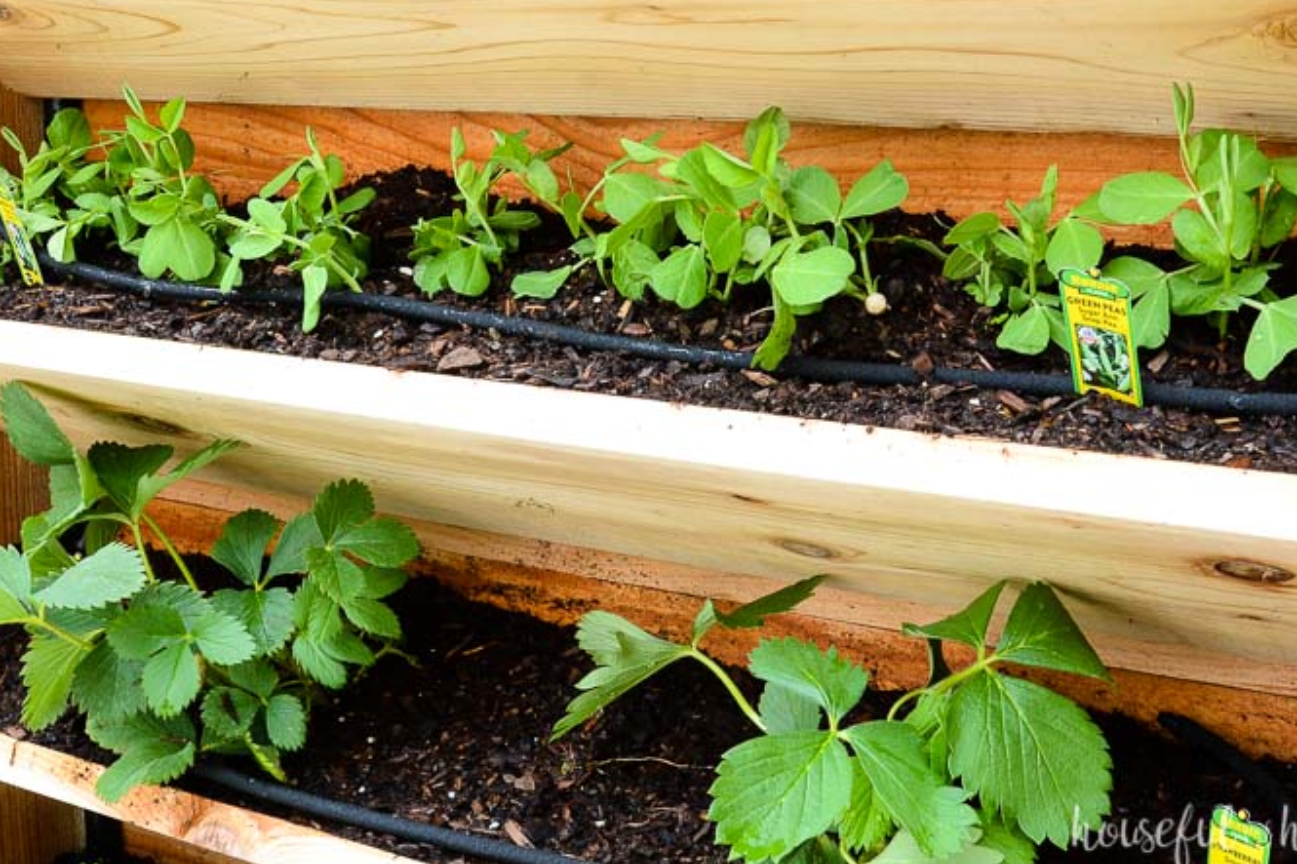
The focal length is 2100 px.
Can I get the width of the serrated green leaf at (1028, 755) in cm?
~7.4 centimeters.

What's the physical length of the serrated green leaf at (1028, 755) in cm?
~10.4 centimeters.

how far is the plant tag on stake at (1100, 336) from the serrated green leaf at (1028, 755) in real life
(in cm)
~23.4 centimeters.

